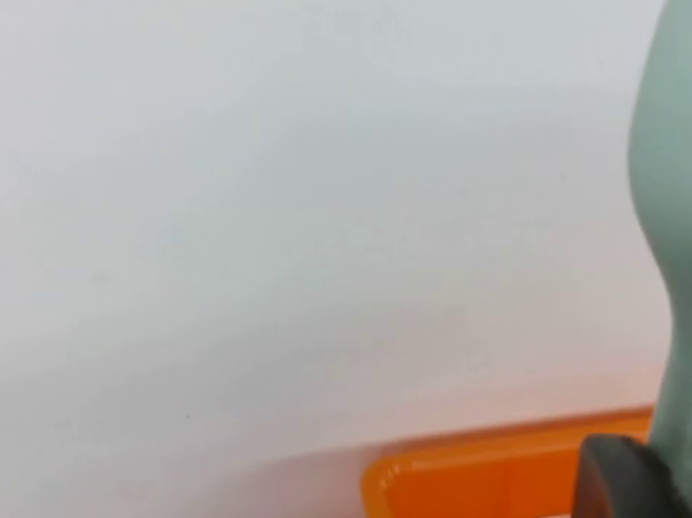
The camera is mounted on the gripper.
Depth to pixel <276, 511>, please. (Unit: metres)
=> 0.259 m
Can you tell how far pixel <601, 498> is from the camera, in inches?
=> 3.8 in
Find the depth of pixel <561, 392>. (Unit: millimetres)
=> 258 mm
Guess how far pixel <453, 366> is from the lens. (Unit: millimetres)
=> 243 mm
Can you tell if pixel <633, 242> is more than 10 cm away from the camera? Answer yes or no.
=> yes
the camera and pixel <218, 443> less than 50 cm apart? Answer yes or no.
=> yes
